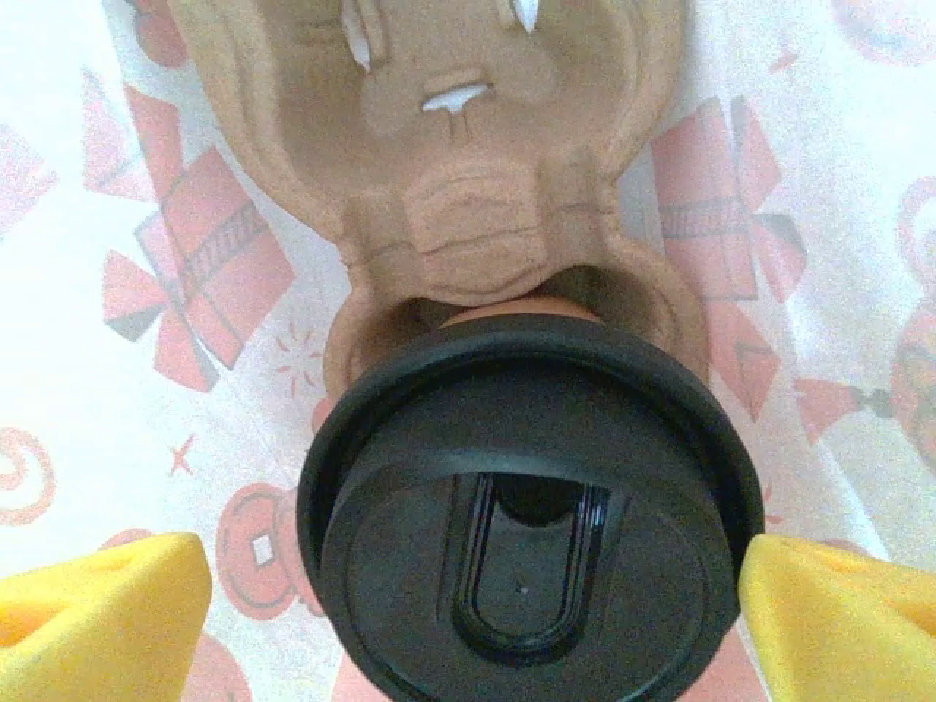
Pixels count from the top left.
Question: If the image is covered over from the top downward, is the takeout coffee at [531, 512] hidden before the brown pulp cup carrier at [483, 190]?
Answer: No

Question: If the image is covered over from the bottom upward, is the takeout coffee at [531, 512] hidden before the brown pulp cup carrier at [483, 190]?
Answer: Yes

